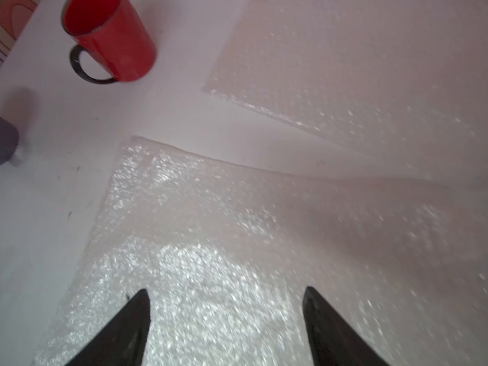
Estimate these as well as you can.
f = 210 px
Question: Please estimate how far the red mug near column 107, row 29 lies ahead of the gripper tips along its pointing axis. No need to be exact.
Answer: 24 cm

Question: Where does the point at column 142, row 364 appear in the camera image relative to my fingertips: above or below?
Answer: below

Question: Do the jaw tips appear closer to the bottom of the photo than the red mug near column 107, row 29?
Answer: yes

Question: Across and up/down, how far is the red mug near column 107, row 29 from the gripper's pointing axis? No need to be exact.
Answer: left: 16 cm, up: 13 cm

